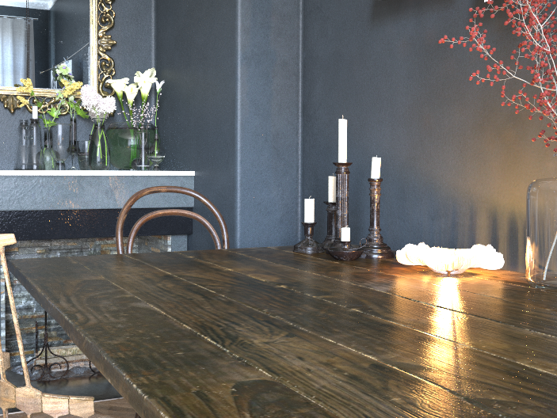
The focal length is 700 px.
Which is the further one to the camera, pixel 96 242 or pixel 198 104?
pixel 96 242

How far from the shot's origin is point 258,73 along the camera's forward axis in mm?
2892

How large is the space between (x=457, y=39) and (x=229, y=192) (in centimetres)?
119

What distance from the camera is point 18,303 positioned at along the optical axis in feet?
11.5

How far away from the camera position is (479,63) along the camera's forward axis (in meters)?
2.05

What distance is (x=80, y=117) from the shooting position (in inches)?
143

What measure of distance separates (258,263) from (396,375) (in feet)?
3.45

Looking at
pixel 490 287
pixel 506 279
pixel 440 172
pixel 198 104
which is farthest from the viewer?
pixel 198 104

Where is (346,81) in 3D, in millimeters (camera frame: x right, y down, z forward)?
(259, -485, 2678)

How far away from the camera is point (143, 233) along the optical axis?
3.23 m

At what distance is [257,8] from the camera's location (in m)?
2.87

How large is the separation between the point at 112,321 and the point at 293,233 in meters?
1.89

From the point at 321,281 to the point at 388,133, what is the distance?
998 millimetres

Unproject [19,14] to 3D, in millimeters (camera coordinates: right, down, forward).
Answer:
(-1292, -970, 3455)

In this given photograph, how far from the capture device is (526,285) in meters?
1.57

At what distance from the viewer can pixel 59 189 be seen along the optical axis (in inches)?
119

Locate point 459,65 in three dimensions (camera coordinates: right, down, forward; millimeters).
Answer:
(545, -435, 2131)

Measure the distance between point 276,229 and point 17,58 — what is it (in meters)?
1.62

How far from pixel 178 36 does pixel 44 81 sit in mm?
725

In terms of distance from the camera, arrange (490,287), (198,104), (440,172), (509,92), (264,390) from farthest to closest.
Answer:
(198,104), (440,172), (509,92), (490,287), (264,390)

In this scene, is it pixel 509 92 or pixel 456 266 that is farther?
pixel 509 92

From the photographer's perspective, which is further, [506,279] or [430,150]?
[430,150]

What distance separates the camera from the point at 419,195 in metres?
2.31
